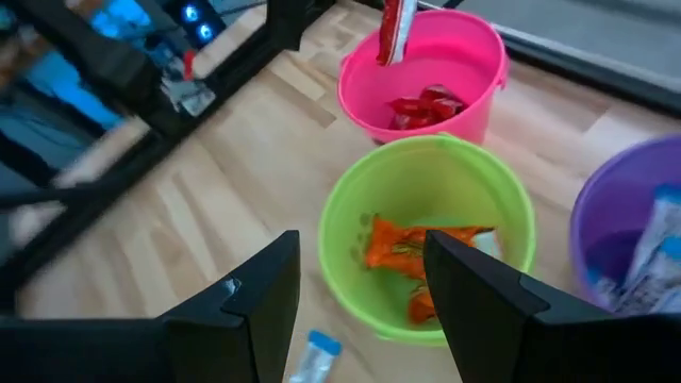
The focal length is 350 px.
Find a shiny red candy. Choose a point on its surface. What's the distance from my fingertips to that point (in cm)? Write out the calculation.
Where the fingertips would meet: at (371, 248), depth ≈ 10.9 cm
Shiny red candy: at (397, 30), depth ≈ 27.5 cm
Ahead = object depth − fingertip depth = 27.5 − 10.9 = 16.6 cm
Right of the fingertips ≈ 3.7 cm
Down from the fingertips ≈ -14.5 cm
Distance = √(ahead² + right² + down²) = √(16.6² + 3.7² + (-14.5)²) = 22.3 cm
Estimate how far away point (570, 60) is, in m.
0.37
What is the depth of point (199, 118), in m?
0.57
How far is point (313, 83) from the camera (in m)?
0.52
